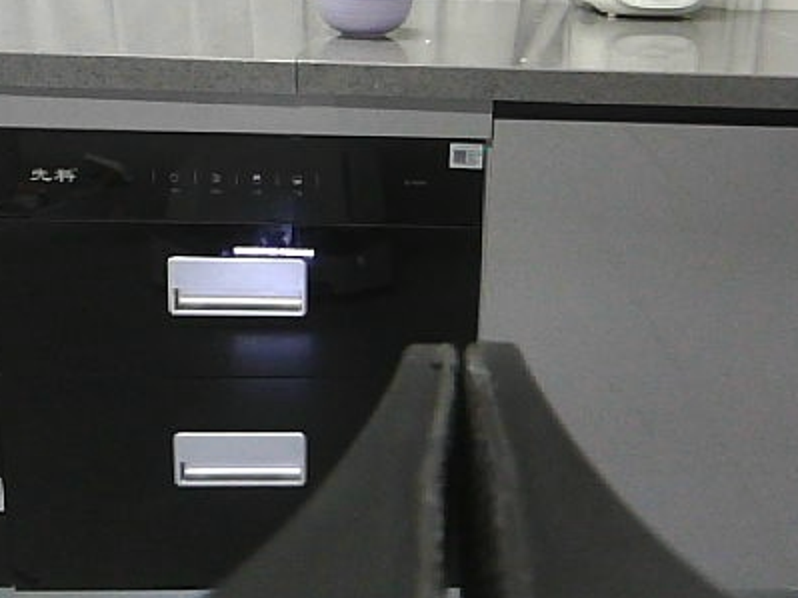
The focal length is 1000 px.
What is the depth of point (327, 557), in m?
0.073
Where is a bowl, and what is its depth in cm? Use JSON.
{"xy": [353, 9], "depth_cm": 124.8}
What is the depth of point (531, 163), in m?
1.177
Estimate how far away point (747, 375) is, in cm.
125.0
